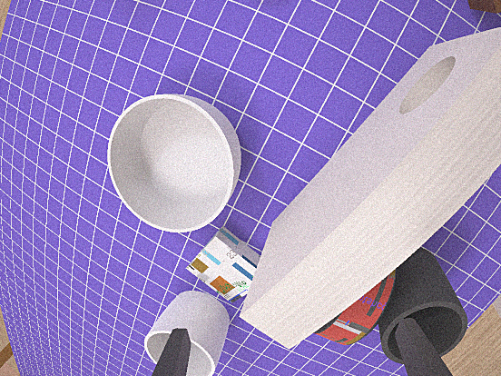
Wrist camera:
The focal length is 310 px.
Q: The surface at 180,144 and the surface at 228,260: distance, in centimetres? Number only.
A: 11
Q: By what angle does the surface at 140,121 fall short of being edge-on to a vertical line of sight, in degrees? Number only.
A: 10
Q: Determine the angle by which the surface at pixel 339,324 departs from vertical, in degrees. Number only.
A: 86
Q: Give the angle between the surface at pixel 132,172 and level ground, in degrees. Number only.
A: 82
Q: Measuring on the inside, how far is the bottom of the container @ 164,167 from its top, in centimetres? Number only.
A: 4
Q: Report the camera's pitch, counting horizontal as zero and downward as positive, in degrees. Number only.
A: 67
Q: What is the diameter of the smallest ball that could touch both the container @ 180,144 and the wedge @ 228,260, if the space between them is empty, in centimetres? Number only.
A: 2
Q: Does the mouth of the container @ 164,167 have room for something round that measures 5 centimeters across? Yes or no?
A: Yes
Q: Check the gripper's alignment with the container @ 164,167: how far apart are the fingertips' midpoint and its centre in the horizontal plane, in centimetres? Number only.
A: 11
